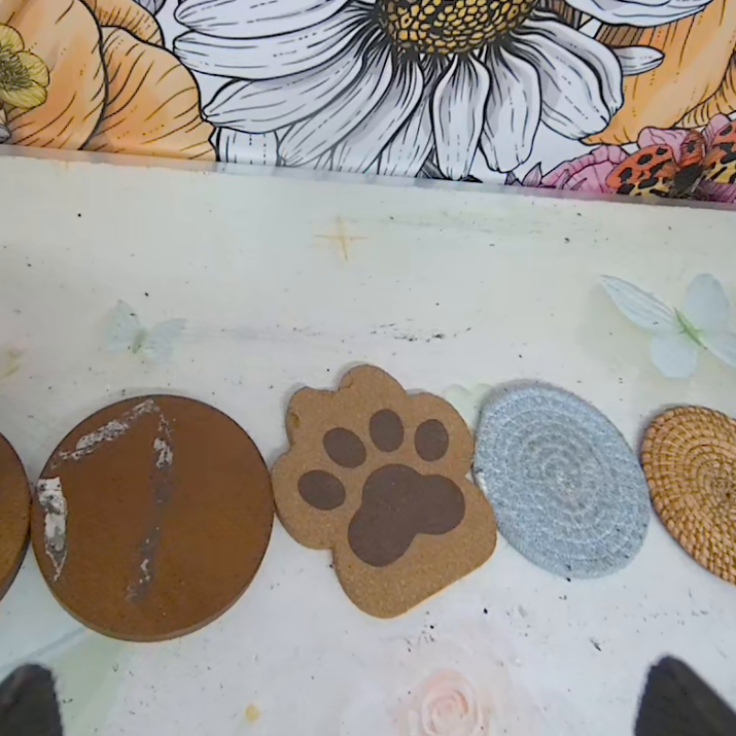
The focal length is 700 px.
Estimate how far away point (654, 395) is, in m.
0.45
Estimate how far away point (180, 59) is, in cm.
44.0
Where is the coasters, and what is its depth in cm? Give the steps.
Location: (385, 492)
Opposite edges: (322, 389), (444, 587)
Apparent span = sqrt((444 - 322)^2 + (587 - 389)^2) = 233 px
Actual span ≈ 11.5 cm
Distance from the camera = focal length * actual span / apparent span = 700 * 11.5 / 233 = 34.5 cm
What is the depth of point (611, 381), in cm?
44.9
